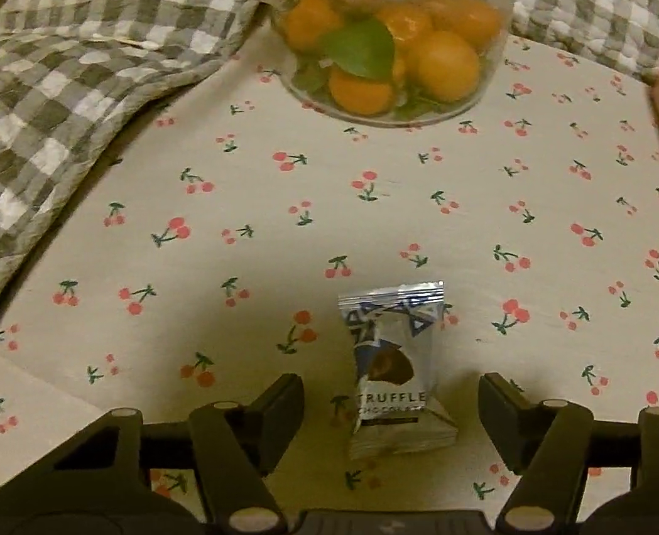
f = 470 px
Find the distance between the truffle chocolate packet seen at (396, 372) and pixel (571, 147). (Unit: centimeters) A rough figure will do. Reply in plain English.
Straight-line distance, the truffle chocolate packet seen at (396, 372) to pixel (571, 147): 18 cm.
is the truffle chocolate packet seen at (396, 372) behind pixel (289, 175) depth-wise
no
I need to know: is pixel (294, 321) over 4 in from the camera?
yes
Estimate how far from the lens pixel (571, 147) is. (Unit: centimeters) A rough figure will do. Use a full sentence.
Pixel (571, 147) has a depth from the camera of 24 cm.
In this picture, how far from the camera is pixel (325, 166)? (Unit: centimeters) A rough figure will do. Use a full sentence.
The camera is separated from pixel (325, 166) by 23 cm.
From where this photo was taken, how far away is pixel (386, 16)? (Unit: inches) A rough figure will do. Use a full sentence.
The camera is separated from pixel (386, 16) by 8 in.
